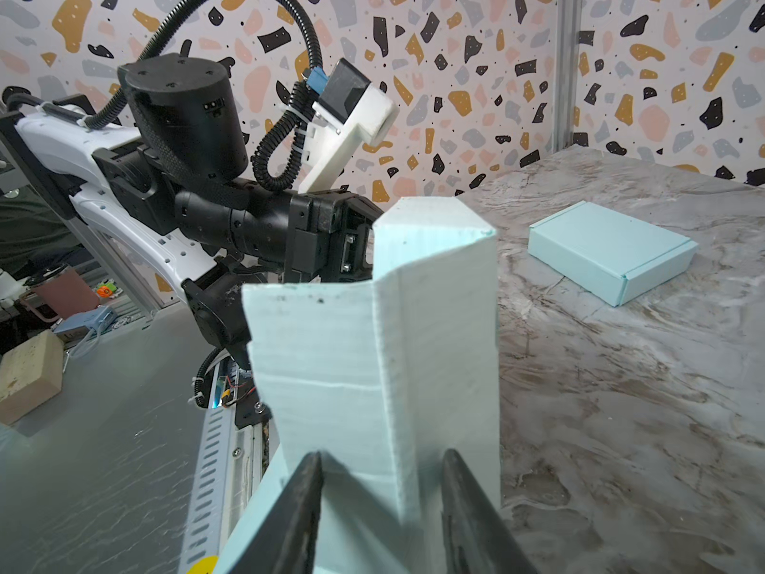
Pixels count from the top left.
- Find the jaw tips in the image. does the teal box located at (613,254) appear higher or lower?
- higher
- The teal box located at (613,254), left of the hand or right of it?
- right
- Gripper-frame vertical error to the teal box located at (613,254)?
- 58 mm down
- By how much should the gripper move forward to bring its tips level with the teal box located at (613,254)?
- ~298 mm
